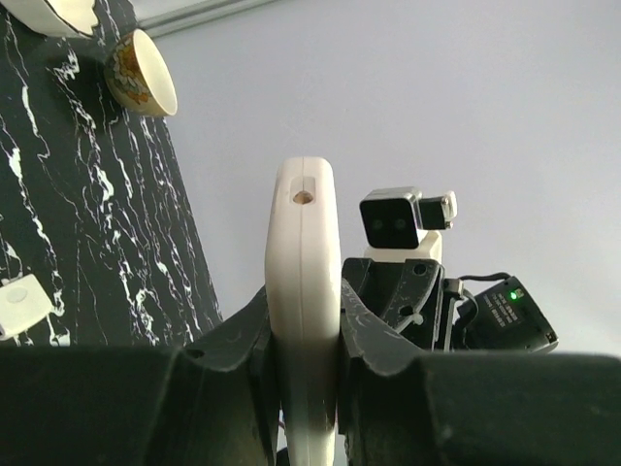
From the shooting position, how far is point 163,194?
0.596 m

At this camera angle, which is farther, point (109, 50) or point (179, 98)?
point (179, 98)

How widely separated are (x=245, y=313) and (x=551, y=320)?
83.3 centimetres

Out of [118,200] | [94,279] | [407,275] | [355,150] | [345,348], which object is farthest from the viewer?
[355,150]

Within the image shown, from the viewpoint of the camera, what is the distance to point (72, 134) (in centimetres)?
40.2

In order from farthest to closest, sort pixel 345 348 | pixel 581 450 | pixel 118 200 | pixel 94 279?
pixel 118 200 → pixel 94 279 → pixel 345 348 → pixel 581 450

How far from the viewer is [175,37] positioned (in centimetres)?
74.9

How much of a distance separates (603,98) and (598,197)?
0.190 meters

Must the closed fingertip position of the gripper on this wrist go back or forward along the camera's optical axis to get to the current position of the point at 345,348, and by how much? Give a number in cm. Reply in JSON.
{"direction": "back", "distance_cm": 6.8}

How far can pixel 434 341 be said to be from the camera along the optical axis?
0.230 meters

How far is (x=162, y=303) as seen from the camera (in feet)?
1.642

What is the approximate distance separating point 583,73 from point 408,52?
0.338 metres

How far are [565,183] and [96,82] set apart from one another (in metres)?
0.815

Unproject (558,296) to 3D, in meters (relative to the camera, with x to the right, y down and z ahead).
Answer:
(0.493, 0.120, 0.749)

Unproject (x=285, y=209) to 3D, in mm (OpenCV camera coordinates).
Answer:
(-6, -6, 89)

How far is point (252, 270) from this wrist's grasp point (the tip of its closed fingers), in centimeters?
63.8

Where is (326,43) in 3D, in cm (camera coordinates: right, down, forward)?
(2.9, -38.1, 74.0)

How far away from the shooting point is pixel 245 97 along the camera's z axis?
753mm

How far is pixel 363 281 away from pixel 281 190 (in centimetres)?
16.9

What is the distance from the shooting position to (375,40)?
73.6cm

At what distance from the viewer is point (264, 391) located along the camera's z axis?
0.263ft

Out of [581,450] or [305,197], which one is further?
[305,197]

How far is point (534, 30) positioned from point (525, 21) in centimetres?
2.4

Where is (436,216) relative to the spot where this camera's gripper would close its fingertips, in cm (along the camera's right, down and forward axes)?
(9.1, -3.4, 12.2)

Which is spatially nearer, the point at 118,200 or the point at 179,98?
the point at 118,200

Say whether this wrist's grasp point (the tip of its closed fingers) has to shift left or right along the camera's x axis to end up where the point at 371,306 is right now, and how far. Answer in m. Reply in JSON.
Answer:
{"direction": "right", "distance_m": 0.042}

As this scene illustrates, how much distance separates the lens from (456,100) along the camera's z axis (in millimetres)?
735
